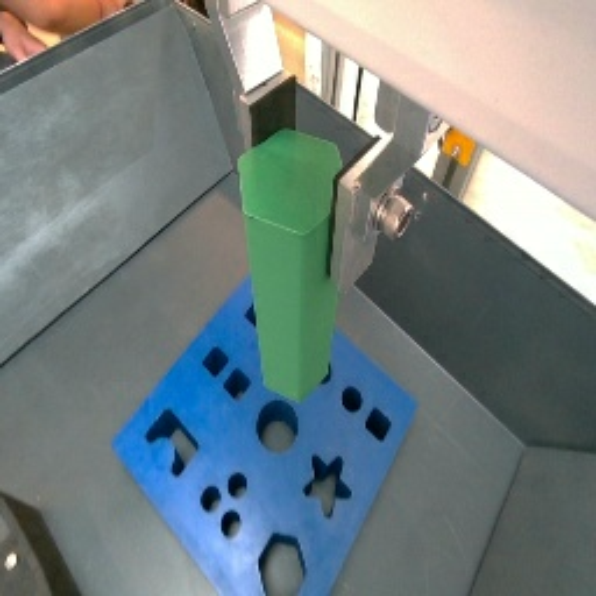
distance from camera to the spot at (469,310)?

40.8 centimeters.

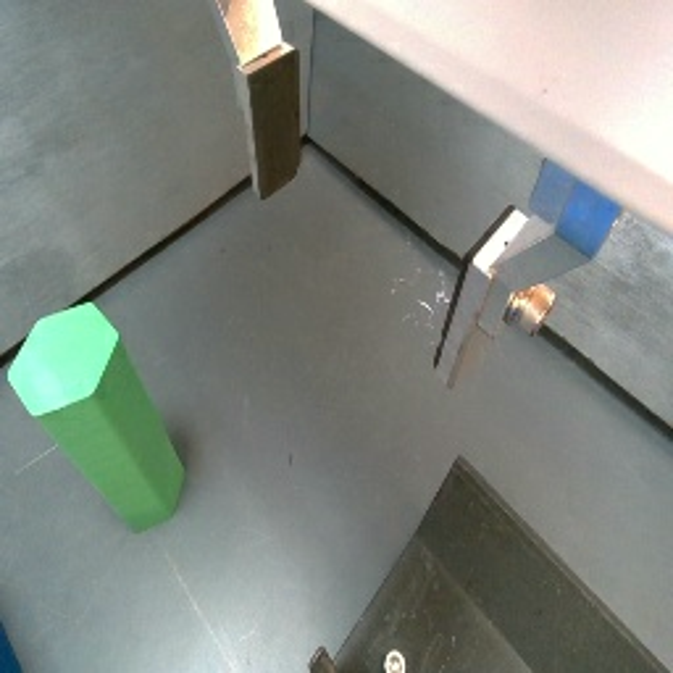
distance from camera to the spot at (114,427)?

16.7 centimeters.

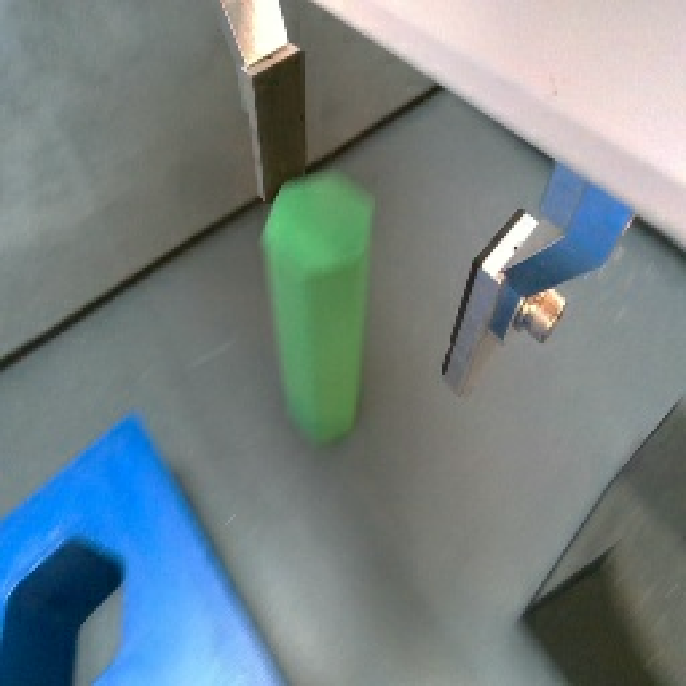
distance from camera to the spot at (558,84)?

6.2 centimeters.

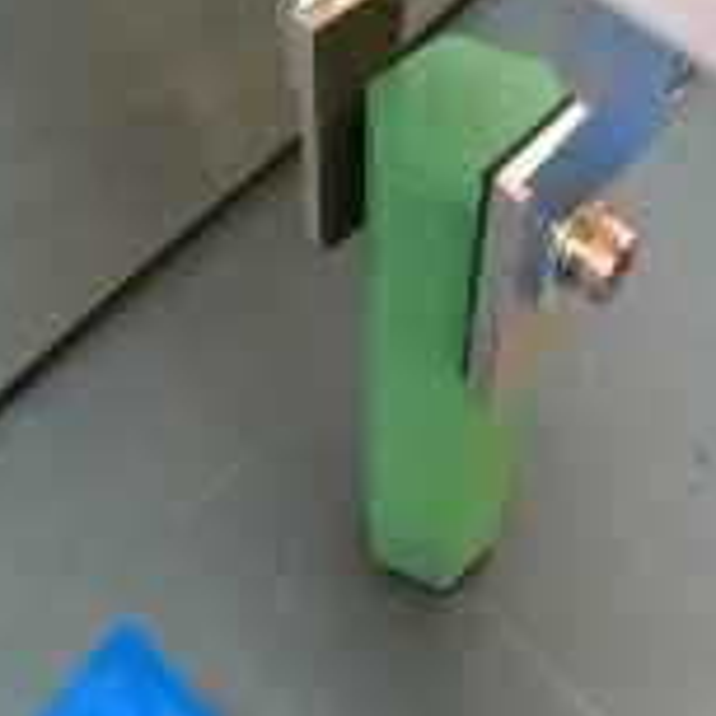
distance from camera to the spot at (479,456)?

16.5 centimeters.

